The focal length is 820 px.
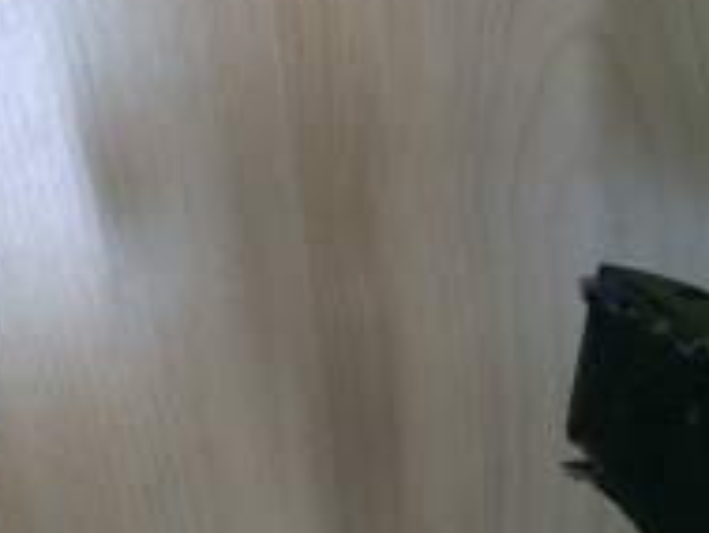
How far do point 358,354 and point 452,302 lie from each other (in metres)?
0.019

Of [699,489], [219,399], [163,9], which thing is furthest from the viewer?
[219,399]

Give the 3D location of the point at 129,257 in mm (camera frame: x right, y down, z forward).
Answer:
(-40, -2, 140)

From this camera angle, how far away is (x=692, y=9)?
140mm

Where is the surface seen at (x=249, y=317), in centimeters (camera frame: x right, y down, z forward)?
(-1.9, 0.9, 14.7)

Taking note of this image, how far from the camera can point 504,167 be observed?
0.472 feet

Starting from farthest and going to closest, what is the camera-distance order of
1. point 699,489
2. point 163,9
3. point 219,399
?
point 219,399 → point 163,9 → point 699,489

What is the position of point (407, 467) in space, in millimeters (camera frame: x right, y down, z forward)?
(9, 38, 160)

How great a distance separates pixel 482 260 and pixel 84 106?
73mm

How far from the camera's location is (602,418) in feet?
0.332

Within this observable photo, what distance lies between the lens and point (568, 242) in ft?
0.492

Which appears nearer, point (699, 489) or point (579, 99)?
point (699, 489)

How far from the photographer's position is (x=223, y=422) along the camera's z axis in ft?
0.501

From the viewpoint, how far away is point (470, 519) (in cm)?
16.6

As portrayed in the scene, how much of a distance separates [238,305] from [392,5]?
5.7 cm

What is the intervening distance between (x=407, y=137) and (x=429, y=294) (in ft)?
0.094

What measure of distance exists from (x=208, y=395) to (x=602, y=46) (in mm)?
89

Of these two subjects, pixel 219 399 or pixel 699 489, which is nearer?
pixel 699 489

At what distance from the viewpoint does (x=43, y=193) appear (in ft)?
0.441

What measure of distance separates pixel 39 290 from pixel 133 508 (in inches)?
1.90

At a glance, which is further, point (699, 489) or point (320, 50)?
point (320, 50)

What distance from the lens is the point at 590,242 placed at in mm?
150

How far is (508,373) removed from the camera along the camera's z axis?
15.6 cm
